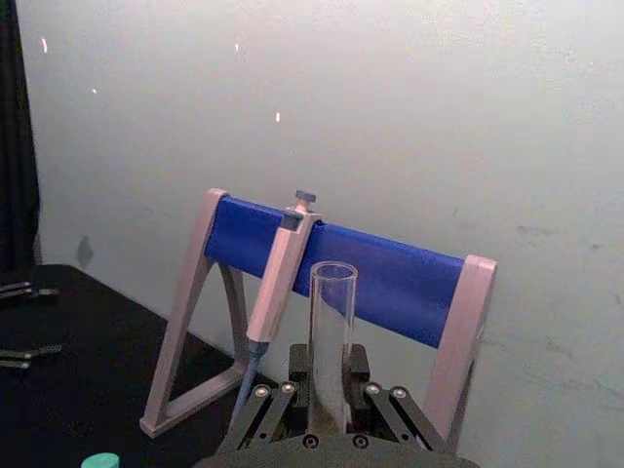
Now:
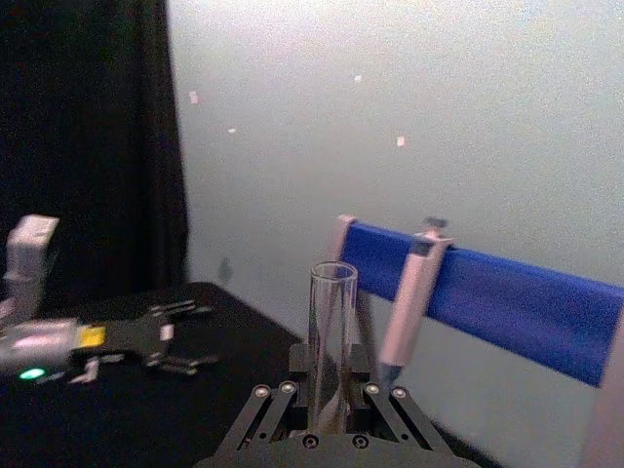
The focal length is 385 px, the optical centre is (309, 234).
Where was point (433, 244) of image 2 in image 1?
[302, 218]
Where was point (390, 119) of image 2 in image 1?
[268, 92]
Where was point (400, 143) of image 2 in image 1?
[276, 119]
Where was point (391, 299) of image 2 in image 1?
[260, 275]
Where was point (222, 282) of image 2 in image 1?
[81, 263]
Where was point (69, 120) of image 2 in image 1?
out of view
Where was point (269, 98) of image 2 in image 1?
[139, 57]
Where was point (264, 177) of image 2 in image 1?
[132, 147]
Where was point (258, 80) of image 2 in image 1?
[127, 35]
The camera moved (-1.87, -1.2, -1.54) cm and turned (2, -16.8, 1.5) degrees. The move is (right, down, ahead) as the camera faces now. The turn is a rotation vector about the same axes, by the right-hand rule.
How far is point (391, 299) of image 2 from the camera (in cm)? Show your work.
Same point in image 1: (260, 275)
Lens distortion: small
With the camera's turn undone = (260, 275) rotated by (-2, 16.8, -1.5) degrees = (375, 289)
Shift in x = 375 - 391 = -16 px
Pixels from centre = 375 - 309 = 66 px
Depth = (focal length * move right - pixels from centre * move ahead) / shift = (385 * (-1.87) - 66 * (-1.54)) / (-16) = (-719.95 - (-101.64)) / (-16) = -618.31 / (-16) = 38.6 cm
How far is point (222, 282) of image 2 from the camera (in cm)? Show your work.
Same point in image 1: (81, 263)
Lens distortion: small
With the camera's turn undone = (81, 263) rotated by (-2, 16.8, -1.5) degrees = (215, 276)
Shift in x = 215 - 222 = -7 px, too small to triangulate
Estimated depth ~ 92.7 cm
